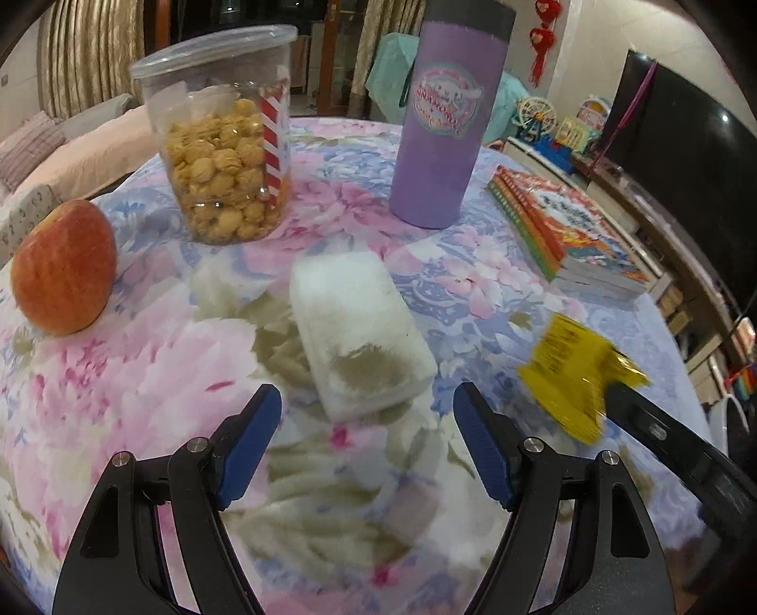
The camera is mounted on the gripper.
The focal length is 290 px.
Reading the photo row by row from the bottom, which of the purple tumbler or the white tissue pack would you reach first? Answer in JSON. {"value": "the white tissue pack"}
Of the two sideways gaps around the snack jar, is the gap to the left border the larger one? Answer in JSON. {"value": "no"}
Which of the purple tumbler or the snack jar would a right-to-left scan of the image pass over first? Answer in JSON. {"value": "the purple tumbler"}
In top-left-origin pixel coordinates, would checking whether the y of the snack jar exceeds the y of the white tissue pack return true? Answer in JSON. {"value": "no"}
